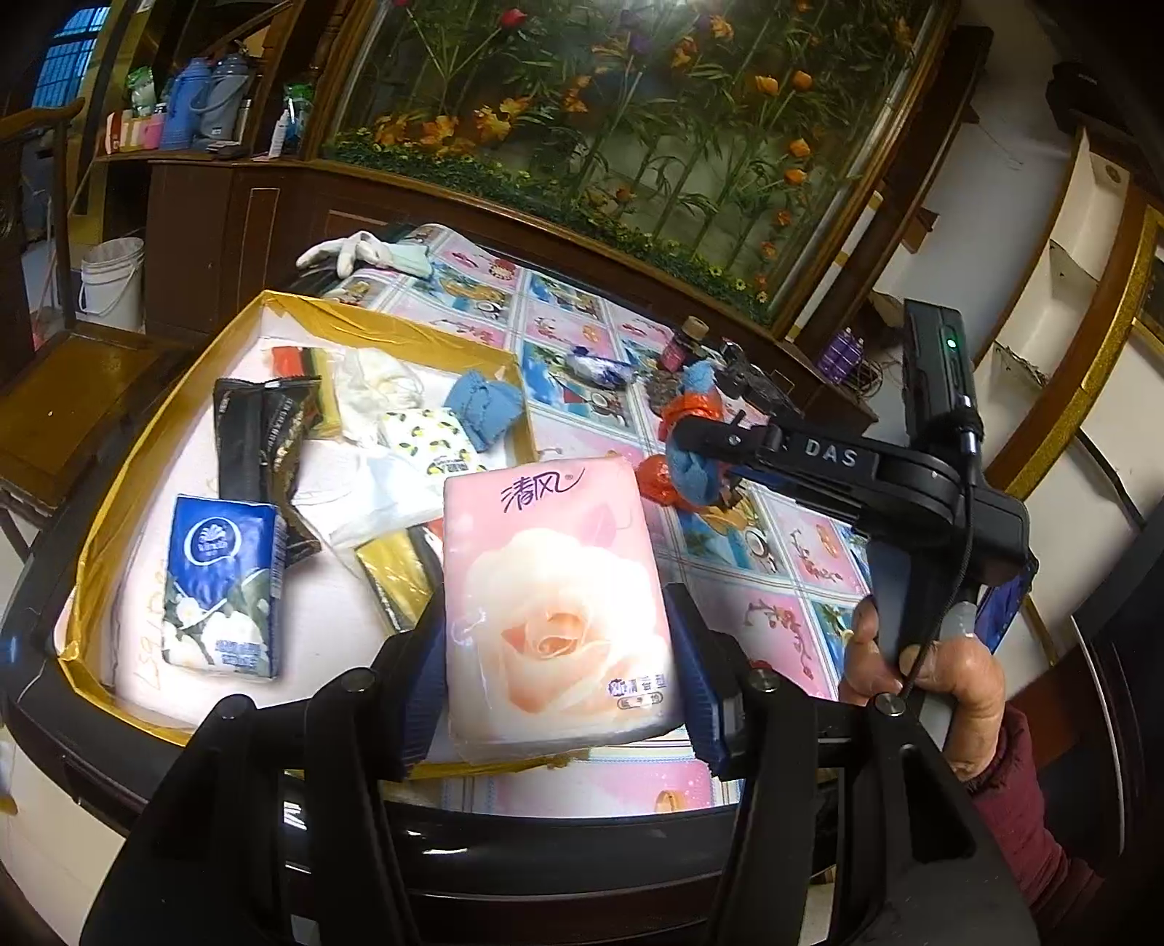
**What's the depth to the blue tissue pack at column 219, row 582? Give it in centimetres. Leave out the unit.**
13.8

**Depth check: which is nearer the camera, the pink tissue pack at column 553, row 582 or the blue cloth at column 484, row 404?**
pink tissue pack

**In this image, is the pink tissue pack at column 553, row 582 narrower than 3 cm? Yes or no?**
no

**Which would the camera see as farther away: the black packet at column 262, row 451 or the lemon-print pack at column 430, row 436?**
lemon-print pack

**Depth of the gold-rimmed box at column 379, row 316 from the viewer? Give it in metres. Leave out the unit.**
0.327

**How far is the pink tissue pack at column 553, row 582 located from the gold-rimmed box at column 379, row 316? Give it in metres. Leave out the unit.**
0.308

